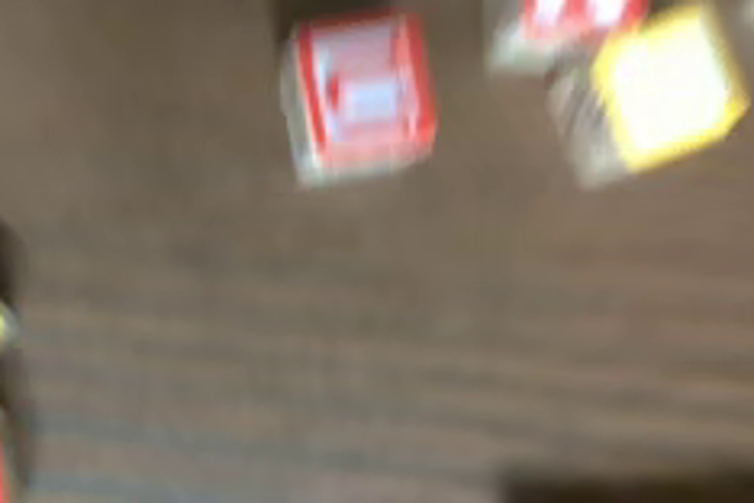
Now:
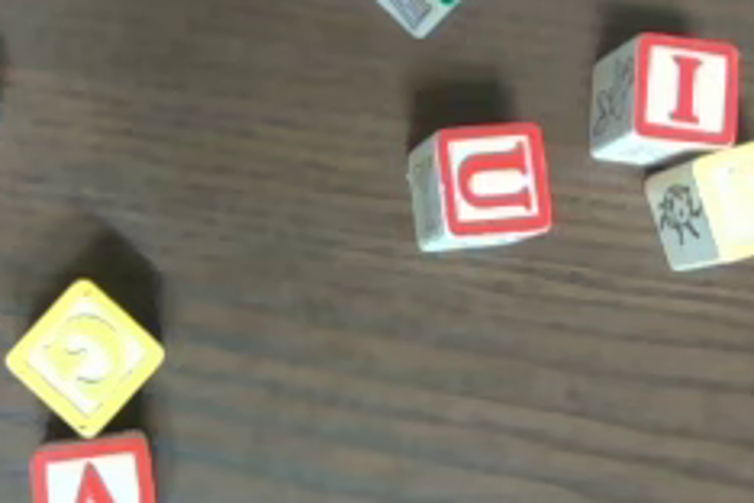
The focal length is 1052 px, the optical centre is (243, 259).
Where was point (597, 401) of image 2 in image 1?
[510, 328]
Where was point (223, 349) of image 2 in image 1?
[84, 307]
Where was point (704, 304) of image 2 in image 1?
[626, 210]
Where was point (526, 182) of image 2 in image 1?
[406, 85]
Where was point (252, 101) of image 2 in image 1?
[95, 19]
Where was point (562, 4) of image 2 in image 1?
out of view
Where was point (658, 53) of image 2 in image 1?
out of view
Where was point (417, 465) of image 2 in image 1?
[311, 416]
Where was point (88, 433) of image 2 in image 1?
out of view
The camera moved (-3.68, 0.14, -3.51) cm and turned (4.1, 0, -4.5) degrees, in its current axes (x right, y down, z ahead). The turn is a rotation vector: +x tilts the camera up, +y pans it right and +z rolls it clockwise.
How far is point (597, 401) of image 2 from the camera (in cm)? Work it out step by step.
In image 1: (510, 328)
Lens distortion: small
With the camera's turn undone = (510, 328) rotated by (-4.1, 0, 4.5) degrees = (503, 425)
Disparity in x = 503 − 597 = -94 px
Pixels from centre = 503 − 243 = 260 px
Depth = (focal length × move right − pixels from centre × move ahead) ÷ disparity = (1052 × (-3.68) − 260 × (-3.51)) ÷ (-94) = (-3871.36 − (-912.6)) ÷ (-94) = -2958.76 ÷ (-94) = 31.5 cm
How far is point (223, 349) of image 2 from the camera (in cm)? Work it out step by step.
In image 1: (84, 307)
Lens distortion: small
With the camera's turn undone = (84, 307) rotated by (-4.1, 0, 4.5) degrees = (77, 370)
Disparity in x = 77 − 223 = -146 px
Pixels from centre = 77 − 243 = -166 px
Depth = (focal length × move right − pixels from centre × move ahead) ÷ disparity = (1052 × (-3.68) − (-166) × (-3.51)) ÷ (-146) = (-3871.36 − 582.66) ÷ (-146) = -4454.02 ÷ (-146) = 30.5 cm
